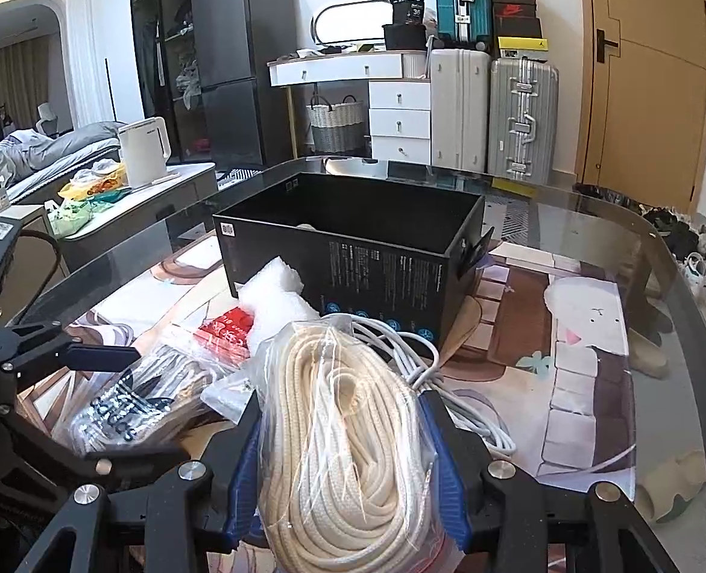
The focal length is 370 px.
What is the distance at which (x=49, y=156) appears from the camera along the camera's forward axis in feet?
4.861

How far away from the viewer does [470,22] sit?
1459mm

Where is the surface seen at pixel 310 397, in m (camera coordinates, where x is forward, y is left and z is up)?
(0.111, 0.013, -0.034)

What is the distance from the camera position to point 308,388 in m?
0.114

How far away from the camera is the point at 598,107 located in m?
1.692

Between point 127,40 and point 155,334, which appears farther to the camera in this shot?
point 127,40

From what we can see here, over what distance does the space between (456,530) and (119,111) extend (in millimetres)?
3865

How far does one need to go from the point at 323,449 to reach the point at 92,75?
401.1cm

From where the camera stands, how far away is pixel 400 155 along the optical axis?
2012 mm

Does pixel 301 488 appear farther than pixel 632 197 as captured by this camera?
No

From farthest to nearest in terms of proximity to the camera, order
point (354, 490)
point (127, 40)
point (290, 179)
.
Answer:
point (127, 40), point (290, 179), point (354, 490)

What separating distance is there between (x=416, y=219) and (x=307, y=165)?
1.610 ft

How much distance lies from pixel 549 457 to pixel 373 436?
0.414ft

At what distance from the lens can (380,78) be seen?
180.3 centimetres

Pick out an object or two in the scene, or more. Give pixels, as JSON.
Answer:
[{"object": "coiled white cable", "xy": [449, 393]}]

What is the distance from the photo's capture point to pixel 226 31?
6.256 feet

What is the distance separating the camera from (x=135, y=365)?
0.656 feet

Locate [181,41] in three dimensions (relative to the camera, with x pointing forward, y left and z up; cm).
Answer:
(218.8, 131.0, 193.1)
